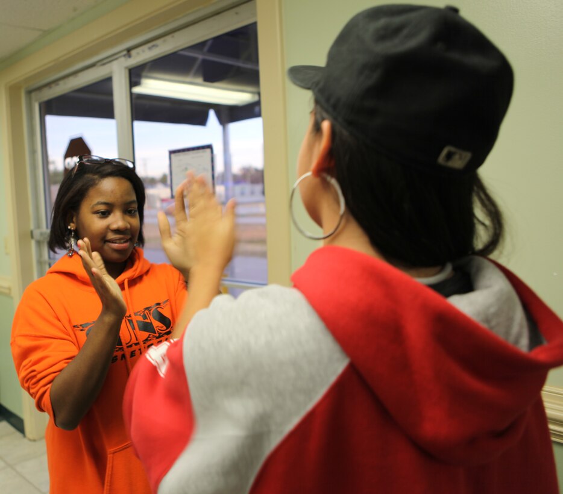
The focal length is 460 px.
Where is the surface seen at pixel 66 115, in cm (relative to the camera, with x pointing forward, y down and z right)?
(310, -89, -146)

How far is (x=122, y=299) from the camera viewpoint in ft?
3.37

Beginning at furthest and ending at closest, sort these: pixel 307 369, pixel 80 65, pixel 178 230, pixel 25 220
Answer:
pixel 25 220
pixel 80 65
pixel 178 230
pixel 307 369

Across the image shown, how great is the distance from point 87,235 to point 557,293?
1.27 metres

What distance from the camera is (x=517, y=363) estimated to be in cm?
50

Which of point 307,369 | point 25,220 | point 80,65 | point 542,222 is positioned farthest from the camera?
point 25,220

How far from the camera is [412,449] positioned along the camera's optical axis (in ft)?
1.67

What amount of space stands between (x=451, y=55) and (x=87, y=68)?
2747mm

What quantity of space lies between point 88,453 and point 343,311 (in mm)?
944

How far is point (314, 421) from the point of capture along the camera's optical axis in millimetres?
489

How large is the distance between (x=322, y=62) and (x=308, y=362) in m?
1.24

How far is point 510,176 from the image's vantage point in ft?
3.77

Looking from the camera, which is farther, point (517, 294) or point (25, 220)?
point (25, 220)

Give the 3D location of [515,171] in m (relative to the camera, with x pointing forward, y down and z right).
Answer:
(1.14, -0.19, 0.58)

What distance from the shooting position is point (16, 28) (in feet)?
8.39

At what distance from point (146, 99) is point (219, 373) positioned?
7.37 feet

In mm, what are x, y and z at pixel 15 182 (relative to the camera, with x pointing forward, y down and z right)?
(3164, -443, -1832)

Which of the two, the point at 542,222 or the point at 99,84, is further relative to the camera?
the point at 99,84

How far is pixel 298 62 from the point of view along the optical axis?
1551mm

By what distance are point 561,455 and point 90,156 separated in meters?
1.57

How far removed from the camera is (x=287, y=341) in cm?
49

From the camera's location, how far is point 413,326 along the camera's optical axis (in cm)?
48

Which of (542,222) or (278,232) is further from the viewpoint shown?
(278,232)
